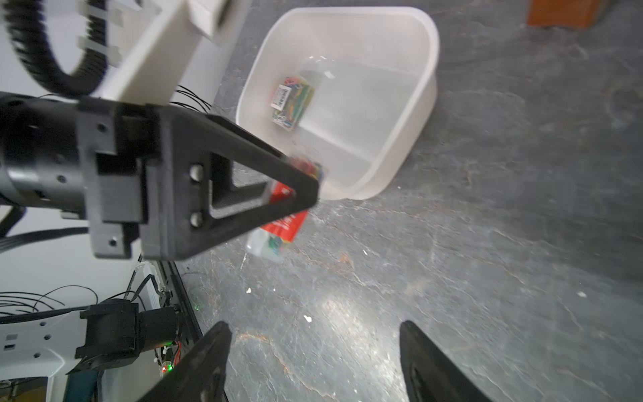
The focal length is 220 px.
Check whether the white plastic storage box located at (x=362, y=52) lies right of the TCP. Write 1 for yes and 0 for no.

1

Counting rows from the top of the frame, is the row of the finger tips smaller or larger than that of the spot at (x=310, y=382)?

Smaller.

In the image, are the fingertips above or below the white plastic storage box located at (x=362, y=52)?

Below.

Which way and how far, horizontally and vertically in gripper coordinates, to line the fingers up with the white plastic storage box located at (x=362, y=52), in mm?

Right by 53 mm, up by 114 mm.

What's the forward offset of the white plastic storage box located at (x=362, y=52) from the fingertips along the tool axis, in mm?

242 mm.

